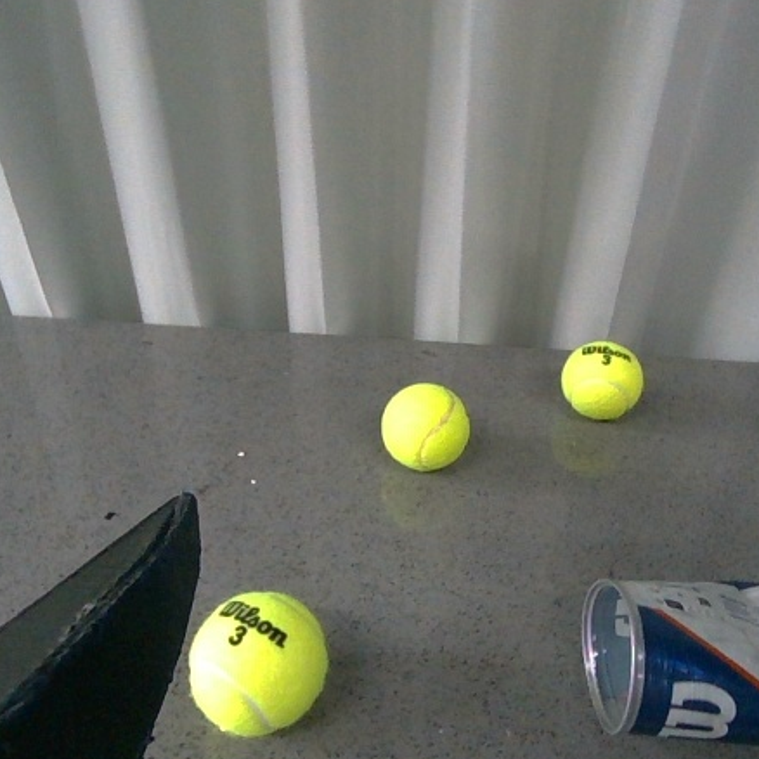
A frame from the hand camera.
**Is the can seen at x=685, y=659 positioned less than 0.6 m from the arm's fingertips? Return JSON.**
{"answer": true}

